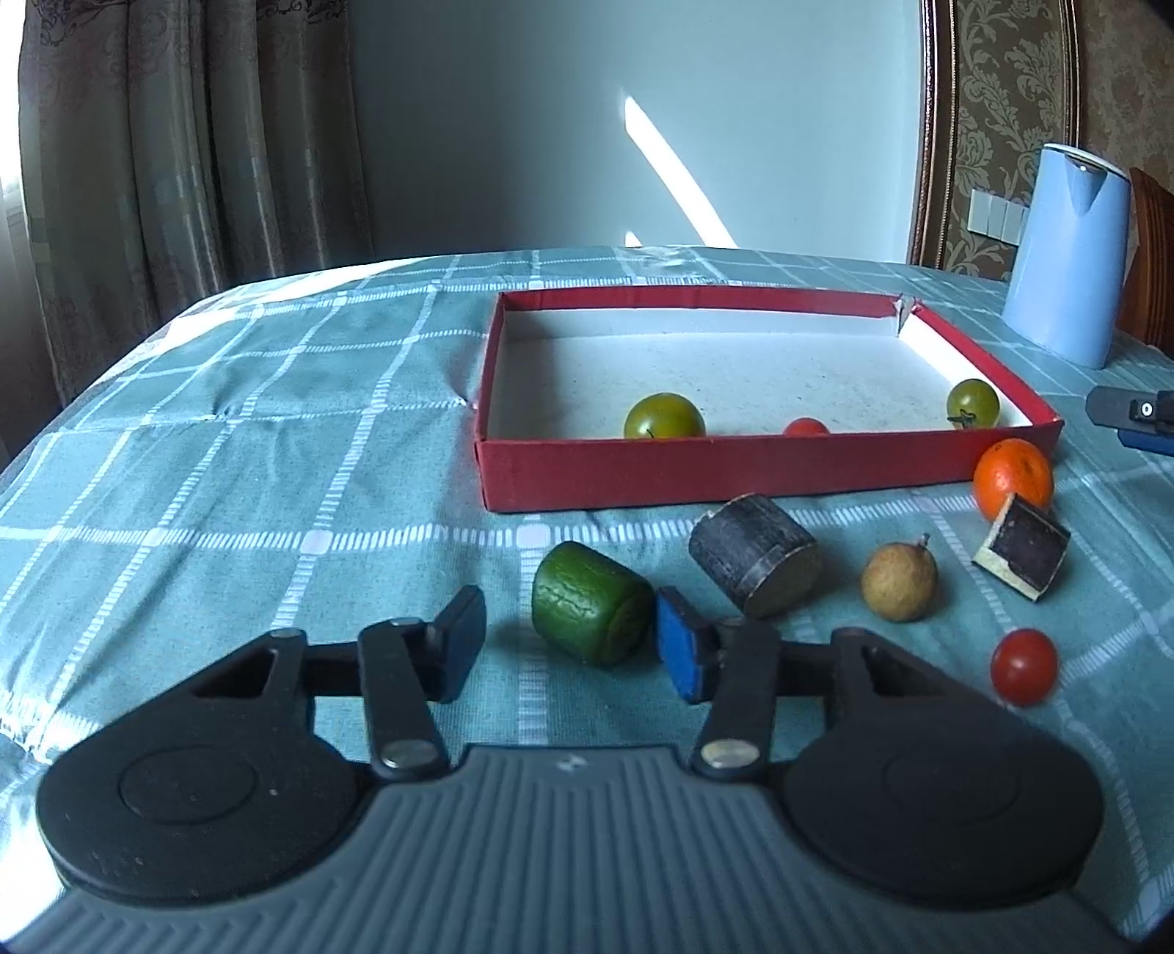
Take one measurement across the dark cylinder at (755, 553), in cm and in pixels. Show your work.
True span ≈ 3.2 cm
Opposite edges: (719, 587), (793, 519)
Span in the image = √((793 - 719)² + (587 - 519)²) = 100 px
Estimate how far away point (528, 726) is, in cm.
14.0
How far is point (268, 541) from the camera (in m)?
0.203
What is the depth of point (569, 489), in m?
0.209
